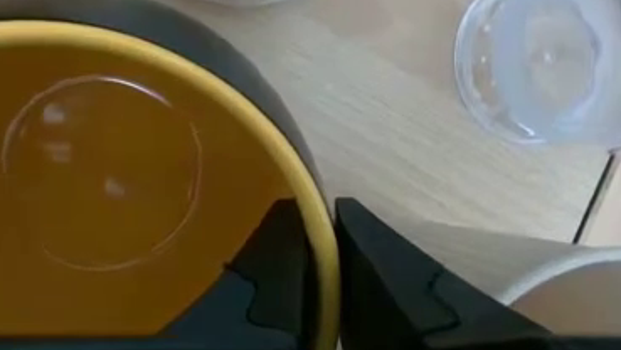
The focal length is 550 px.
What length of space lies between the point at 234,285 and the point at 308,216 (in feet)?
0.059

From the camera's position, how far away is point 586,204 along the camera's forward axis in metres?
0.236

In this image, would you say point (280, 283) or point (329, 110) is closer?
point (280, 283)

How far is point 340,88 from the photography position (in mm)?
200

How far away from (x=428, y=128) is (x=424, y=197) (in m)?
0.026

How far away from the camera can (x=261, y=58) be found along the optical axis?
190mm

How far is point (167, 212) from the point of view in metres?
0.159

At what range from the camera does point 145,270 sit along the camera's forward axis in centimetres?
15.6

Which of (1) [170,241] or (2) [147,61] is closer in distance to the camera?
(2) [147,61]

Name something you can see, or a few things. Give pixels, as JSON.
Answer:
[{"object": "clear glass", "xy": [611, 42]}]

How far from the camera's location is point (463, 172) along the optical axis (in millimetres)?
218

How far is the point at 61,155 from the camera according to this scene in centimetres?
14.9

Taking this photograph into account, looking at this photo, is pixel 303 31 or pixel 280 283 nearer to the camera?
pixel 280 283

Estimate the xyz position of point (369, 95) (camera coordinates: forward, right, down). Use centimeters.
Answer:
(20.3, 2.1, -3.0)

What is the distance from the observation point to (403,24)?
0.204 meters

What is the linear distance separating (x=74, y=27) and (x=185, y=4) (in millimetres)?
119

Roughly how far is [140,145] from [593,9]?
0.134 m

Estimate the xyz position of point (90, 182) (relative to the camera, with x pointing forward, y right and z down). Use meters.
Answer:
(0.152, -0.063, 0.002)
